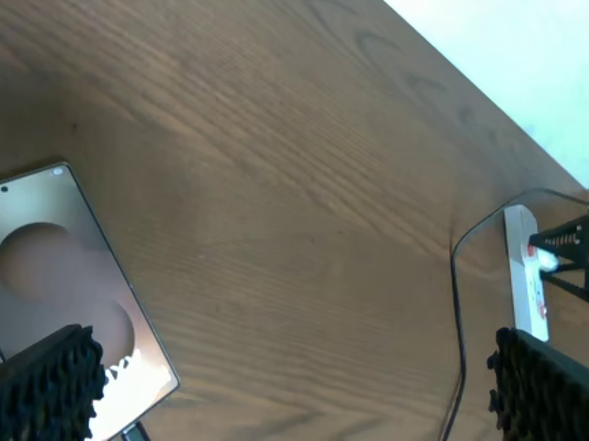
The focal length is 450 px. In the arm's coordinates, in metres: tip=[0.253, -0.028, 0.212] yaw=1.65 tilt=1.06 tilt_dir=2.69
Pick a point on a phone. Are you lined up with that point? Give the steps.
Phone: at (19, 236)
Going straight down, the gripper lands at: (41, 366)
Gap right in the picture ≈ -0.029 m
Gap up in the picture ≈ 0.068 m
Picture right, in the arm's axes = (cos(yaw), sin(yaw)) = (cos(1.65), sin(1.65)) = (-0.079, 0.997)
Picture up, in the arm's axes = (-sin(yaw), cos(yaw)) = (-0.997, -0.079)
Move = gap right × picture right + gap up × picture up = -0.029 × (-0.079, 0.997) + 0.068 × (-0.997, -0.079) = (-0.066, -0.034) m
Goal = tip + move = (0.253, -0.028) + (-0.066, -0.034) = (0.187, -0.062) m
Distance to move = √((-0.066)² + (-0.034)²) = 0.074 m
Lined up (within 0.02 m)? 0.074 ≥ 0.02, so no
